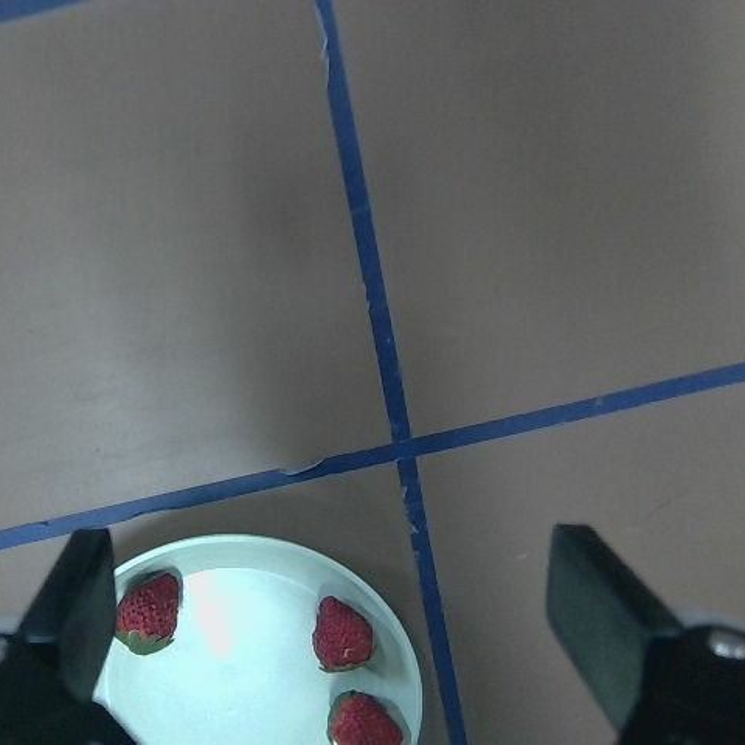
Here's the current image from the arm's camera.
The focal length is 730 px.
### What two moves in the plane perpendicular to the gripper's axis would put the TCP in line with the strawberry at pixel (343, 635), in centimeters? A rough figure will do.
Move 2 cm to the right and 13 cm down.

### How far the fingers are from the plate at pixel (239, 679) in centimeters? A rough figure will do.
About 26 cm from the plate.

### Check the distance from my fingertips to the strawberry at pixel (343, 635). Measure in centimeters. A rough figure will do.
Close to 22 cm.

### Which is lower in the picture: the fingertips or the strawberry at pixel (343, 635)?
In the picture, the strawberry at pixel (343, 635) appears lower than the fingertips.

